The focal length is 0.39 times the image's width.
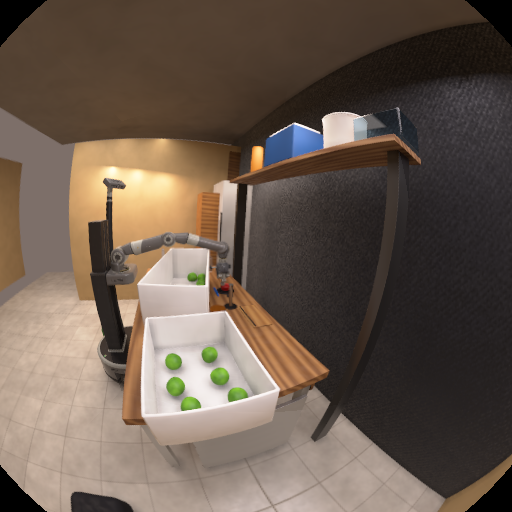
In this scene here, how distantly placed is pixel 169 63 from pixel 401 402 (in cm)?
276.5

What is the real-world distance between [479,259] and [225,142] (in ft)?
11.741

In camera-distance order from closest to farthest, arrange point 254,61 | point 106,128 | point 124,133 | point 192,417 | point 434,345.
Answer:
point 192,417 < point 434,345 < point 254,61 < point 106,128 < point 124,133

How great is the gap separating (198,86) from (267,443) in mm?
2771

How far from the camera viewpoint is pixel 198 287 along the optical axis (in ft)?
2.807

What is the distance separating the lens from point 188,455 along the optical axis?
2.315ft

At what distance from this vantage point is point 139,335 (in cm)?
83.5

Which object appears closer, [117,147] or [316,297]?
[316,297]

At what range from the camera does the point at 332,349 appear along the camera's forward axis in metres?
1.241

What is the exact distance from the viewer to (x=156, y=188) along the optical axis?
94.37 inches

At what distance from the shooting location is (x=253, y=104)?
5.639 feet

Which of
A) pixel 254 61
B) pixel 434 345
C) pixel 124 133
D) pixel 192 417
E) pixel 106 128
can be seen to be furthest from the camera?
pixel 124 133

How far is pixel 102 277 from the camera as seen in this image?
3.473ft

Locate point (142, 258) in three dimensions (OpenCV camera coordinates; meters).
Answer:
(-1.619, 0.036, 2.527)

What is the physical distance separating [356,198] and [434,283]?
0.657 metres

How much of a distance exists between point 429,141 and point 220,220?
215.8 cm

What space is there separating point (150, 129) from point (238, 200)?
1914 mm

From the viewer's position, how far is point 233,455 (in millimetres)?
689

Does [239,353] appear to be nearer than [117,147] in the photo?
Yes

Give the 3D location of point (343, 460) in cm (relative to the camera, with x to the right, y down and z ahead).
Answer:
(53.9, 126.1, 67.0)

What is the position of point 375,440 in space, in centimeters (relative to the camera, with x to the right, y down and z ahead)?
(79.6, 122.8, 73.8)

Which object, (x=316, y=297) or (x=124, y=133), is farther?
(x=124, y=133)

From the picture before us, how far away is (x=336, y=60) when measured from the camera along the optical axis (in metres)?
0.843
